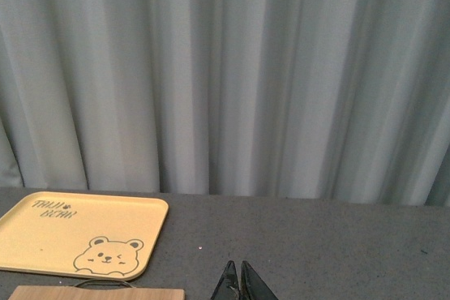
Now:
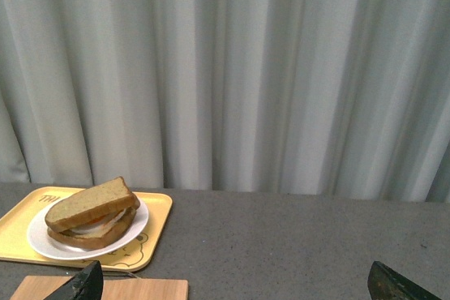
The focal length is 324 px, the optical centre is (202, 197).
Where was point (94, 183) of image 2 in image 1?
[89, 188]
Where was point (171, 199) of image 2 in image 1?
[167, 204]
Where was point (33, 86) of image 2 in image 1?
[25, 89]
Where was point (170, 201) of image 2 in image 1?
[166, 206]
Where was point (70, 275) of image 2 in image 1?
[63, 284]
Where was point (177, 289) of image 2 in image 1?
[174, 299]
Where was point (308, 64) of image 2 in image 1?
[306, 66]
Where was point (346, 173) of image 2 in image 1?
[345, 177]
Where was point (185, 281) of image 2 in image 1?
[181, 290]
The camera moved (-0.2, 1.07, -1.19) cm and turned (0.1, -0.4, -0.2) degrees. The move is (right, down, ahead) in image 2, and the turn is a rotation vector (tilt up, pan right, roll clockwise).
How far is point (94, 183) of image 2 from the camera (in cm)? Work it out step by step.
Same point in image 1: (89, 188)
Lens distortion: small
Without the rotation = (89, 188) rotated by (-0.1, 0.4, 0.2) degrees = (92, 188)
Shift in y = 188 − 183 = 5 px, too small to triangulate
Depth ≈ 74.7 cm
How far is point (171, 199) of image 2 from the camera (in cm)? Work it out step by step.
Same point in image 1: (167, 204)
Lens distortion: small
Without the rotation = (167, 204) rotated by (-0.1, 0.4, 0.2) degrees = (169, 204)
Shift in y = 204 − 199 = 5 px, too small to triangulate
Depth ≈ 68.9 cm
